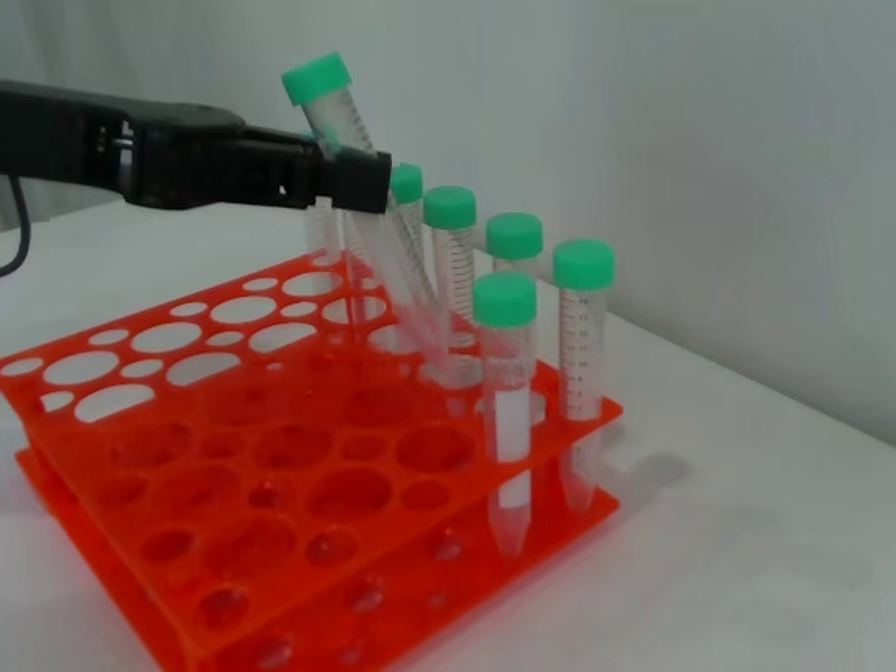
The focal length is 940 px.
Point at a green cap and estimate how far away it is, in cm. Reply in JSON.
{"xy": [504, 296], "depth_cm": 29.1}
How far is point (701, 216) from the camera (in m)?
0.468
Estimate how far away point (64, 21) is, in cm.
102.2
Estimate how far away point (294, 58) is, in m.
0.708
